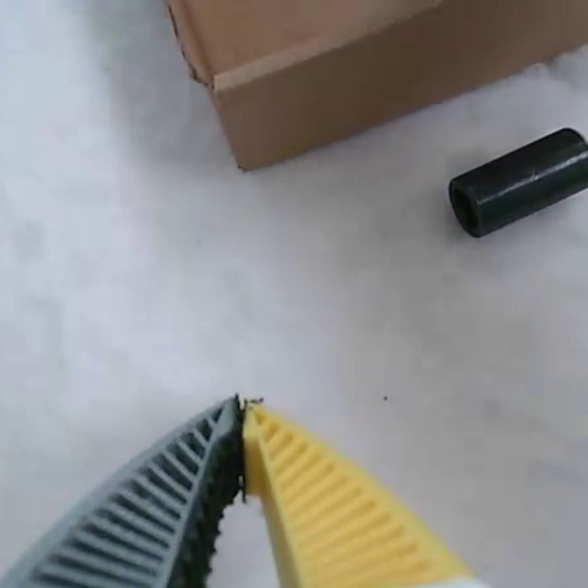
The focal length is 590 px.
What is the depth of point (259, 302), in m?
0.174
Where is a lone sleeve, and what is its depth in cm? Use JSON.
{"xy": [521, 180], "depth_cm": 15.7}
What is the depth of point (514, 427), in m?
0.152
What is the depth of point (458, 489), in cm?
14.9
